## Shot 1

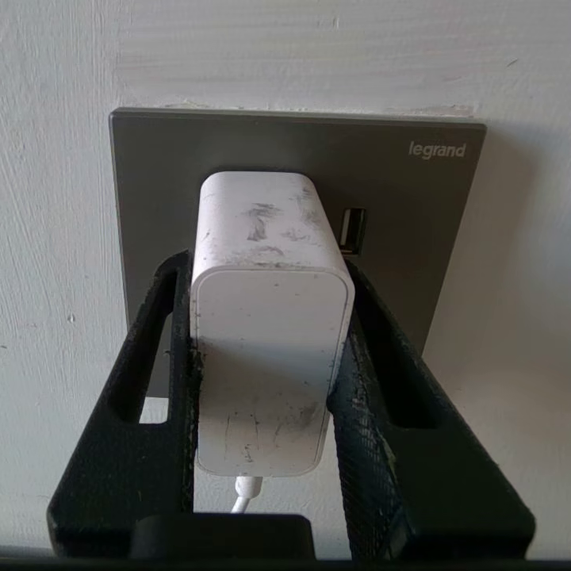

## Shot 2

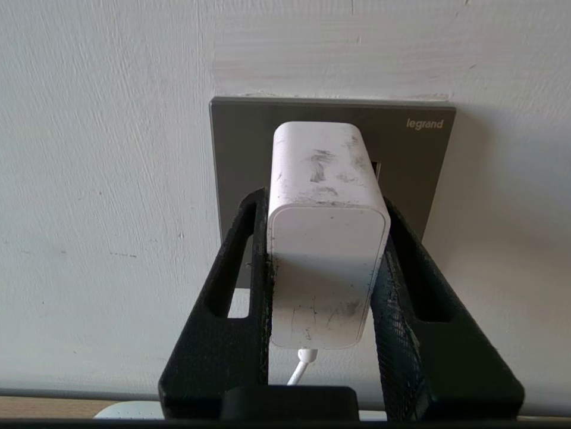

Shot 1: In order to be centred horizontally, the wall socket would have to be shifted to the right.
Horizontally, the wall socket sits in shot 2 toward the right.
